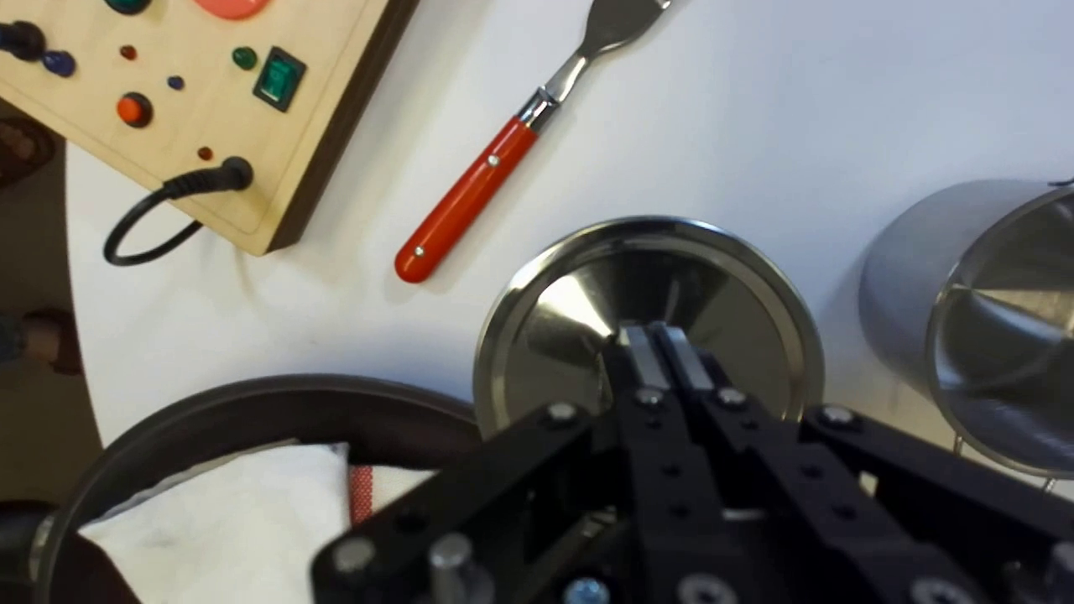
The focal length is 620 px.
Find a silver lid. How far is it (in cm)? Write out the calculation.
Position in the image: (651, 288)
Edge pixels: (482, 329), (810, 314)
Span in the image = √((810 - 482)² + (329 - 314)²) = 328 px
True span ≈ 9.4 cm
Depth = focal length × true span / span in the image = 620 × 9.4 / 328 = 17.8 cm
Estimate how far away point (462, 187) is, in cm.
26.1
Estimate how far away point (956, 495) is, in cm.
10.2
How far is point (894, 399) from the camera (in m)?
0.268
